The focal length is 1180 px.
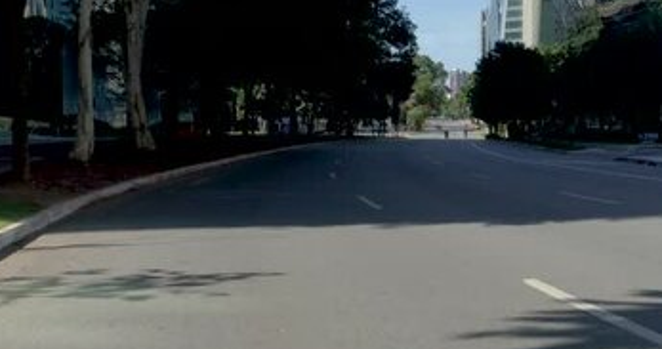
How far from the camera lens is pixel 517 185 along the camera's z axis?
81.2 feet

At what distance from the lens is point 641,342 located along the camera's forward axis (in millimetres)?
7627

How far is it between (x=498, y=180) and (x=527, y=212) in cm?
985

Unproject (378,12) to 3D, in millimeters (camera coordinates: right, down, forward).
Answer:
(2566, -8719, 63078)

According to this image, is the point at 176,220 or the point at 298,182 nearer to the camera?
the point at 176,220

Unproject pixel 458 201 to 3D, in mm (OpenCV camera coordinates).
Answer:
(2224, 467, 20369)

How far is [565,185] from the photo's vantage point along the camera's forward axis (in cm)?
2458

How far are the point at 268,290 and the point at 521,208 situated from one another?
28.9ft

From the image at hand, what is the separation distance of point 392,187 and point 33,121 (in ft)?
196

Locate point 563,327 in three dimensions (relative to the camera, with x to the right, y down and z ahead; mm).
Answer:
(1641, 1080, 8211)

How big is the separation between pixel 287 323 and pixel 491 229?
677 cm

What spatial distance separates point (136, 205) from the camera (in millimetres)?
20435

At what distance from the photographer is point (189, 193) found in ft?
76.6

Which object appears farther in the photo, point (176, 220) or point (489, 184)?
point (489, 184)

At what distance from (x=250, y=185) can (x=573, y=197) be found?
760 cm

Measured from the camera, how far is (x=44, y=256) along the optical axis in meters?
13.2

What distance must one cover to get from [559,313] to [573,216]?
8258mm

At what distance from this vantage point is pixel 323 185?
25425mm

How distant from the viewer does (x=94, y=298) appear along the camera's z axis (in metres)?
10.1

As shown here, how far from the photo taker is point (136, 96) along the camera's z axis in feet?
108

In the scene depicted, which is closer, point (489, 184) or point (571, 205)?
point (571, 205)
